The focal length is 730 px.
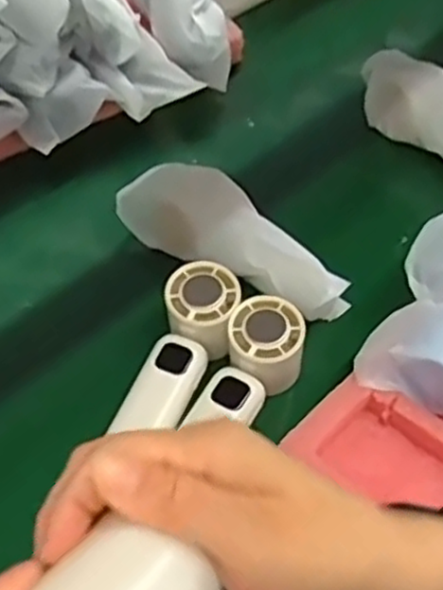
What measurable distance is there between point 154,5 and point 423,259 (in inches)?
15.20

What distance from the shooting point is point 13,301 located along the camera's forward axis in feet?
2.646

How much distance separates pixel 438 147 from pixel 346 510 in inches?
20.94

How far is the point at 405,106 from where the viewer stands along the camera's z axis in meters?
0.709

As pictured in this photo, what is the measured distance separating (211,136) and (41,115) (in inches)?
7.27

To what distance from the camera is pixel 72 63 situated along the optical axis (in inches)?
26.94

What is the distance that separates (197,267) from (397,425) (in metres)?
0.182

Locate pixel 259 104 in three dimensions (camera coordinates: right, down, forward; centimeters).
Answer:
(5.5, -25.4, 106.9)

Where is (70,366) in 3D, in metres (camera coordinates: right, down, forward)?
(-0.119, 0.059, 0.580)

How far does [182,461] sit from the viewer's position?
241mm

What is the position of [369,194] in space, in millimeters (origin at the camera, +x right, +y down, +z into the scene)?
(147, -94, 740)

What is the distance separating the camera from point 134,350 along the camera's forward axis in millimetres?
588

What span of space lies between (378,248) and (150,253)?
8.05 inches

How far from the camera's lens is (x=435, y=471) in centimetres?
48.0

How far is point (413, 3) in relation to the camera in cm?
119.2

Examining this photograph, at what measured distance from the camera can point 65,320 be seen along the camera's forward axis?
1.943ft

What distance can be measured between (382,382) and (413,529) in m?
0.232

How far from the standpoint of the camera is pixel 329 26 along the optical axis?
43.92 inches
